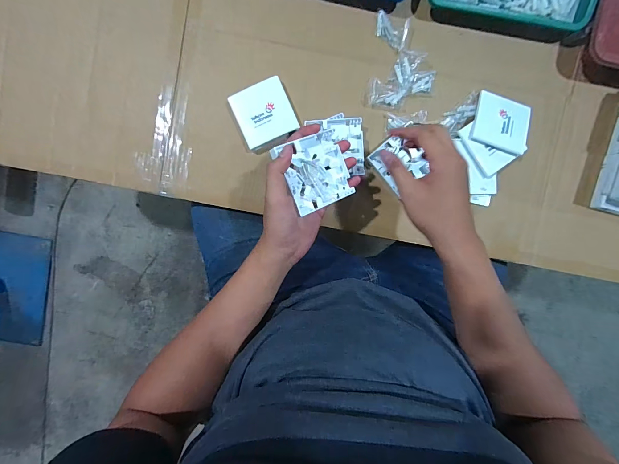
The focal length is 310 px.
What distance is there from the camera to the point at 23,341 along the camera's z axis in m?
1.33

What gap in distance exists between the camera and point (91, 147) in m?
0.50

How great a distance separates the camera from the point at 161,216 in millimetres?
1188

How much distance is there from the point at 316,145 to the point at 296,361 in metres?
0.26

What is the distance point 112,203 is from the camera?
1.23m

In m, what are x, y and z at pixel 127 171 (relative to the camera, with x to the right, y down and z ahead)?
(-0.299, -0.100, 0.500)

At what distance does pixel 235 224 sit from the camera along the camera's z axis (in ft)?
1.62

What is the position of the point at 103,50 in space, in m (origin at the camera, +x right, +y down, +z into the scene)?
(-0.327, -0.287, 0.484)

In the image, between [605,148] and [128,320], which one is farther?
[128,320]

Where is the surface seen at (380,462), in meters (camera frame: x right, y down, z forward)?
(0.050, 0.163, 0.215)

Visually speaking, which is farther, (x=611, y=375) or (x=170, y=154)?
(x=611, y=375)

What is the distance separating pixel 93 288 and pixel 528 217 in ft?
4.83

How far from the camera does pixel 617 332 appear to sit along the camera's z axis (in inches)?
48.09

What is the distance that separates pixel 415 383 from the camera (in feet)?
1.02

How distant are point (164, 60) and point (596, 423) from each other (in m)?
2.14

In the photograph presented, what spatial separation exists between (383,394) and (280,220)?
7.90 inches

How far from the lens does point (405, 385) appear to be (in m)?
0.31

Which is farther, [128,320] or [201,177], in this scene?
[128,320]

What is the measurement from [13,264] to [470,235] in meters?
1.74

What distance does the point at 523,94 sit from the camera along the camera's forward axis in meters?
0.48

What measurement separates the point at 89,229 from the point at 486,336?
4.649 feet
